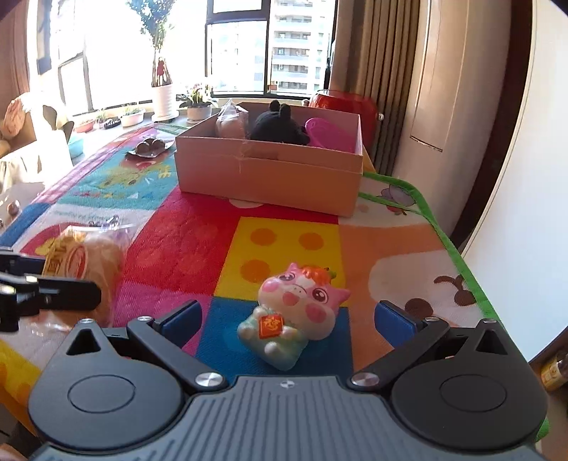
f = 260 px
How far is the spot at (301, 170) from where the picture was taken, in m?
Looks like 0.242 m.
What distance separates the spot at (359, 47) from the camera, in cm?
It's 82.4 cm away.
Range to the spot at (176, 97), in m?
It's roughly 2.425 m from the lens.
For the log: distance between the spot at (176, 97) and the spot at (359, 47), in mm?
That's roughly 2350 mm.
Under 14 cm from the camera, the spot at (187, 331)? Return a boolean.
True
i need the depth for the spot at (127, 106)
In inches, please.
Roughly 101.1 in from the viewpoint.
